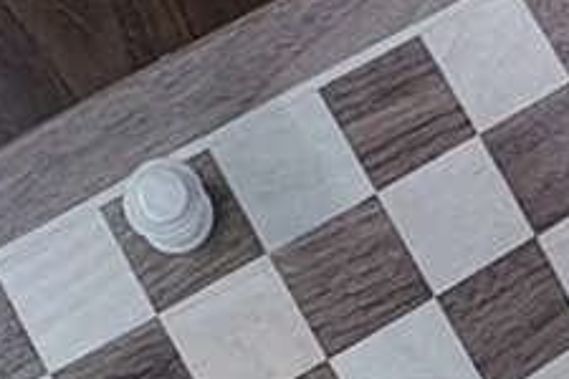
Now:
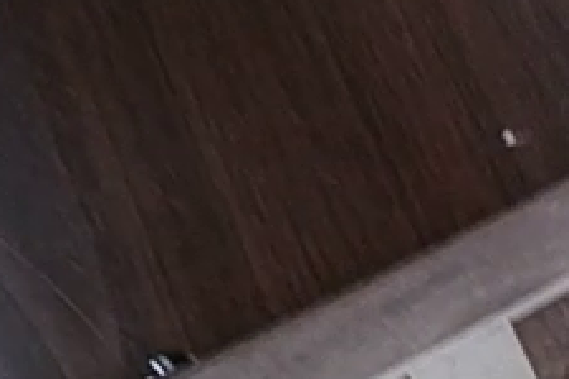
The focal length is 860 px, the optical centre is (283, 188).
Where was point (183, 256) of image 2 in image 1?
out of view
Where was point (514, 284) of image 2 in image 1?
out of view
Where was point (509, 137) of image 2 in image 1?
out of view
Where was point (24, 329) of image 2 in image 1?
[27, 45]
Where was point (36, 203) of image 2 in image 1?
out of view
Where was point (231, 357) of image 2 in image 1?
[238, 24]
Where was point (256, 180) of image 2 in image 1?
out of view
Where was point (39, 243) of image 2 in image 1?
out of view
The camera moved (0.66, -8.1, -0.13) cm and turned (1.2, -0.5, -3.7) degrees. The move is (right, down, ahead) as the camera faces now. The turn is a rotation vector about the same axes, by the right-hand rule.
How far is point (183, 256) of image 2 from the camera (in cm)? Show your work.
Same point in image 1: out of view, so can't triangulate
Depth ≈ 24.3 cm
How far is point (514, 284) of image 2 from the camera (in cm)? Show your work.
Same point in image 1: out of view, so can't triangulate
Depth ≈ 22.3 cm
